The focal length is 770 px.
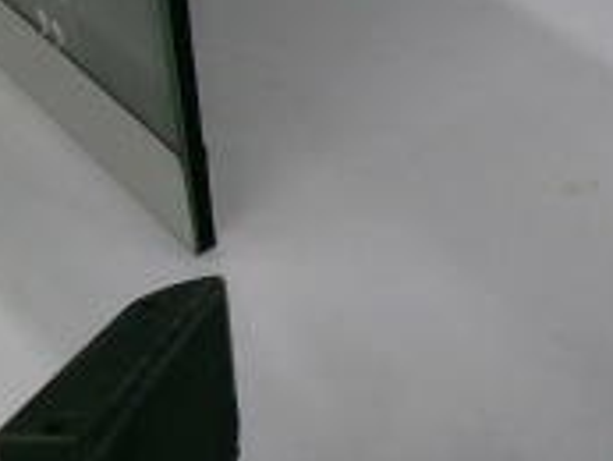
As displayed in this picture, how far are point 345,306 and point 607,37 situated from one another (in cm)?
9.9

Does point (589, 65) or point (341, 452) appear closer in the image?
point (341, 452)

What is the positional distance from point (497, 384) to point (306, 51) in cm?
10.0

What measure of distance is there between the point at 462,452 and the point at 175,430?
0.076 meters

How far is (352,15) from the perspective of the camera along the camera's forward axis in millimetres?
205

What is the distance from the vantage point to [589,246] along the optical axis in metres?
0.160

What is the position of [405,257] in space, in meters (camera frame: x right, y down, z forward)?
(0.022, 0.006, 0.166)

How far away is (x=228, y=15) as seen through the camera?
211 mm

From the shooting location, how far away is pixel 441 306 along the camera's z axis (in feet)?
0.518

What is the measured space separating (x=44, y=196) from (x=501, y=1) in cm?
12.3

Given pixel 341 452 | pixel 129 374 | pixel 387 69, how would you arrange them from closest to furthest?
pixel 129 374, pixel 341 452, pixel 387 69

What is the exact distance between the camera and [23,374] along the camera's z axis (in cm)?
16.6

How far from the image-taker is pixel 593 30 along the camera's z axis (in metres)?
0.191

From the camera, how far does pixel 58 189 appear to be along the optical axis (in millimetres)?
190

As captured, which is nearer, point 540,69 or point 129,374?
point 129,374

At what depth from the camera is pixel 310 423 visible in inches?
5.91

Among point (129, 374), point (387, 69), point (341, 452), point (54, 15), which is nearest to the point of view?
point (129, 374)

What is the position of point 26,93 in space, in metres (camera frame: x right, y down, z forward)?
(-0.068, -0.034, 0.207)

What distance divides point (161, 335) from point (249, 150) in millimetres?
106

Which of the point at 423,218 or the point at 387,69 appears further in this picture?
the point at 387,69

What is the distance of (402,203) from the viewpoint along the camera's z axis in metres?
0.173

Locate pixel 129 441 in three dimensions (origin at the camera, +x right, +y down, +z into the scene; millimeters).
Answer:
(-16, 19, 73)
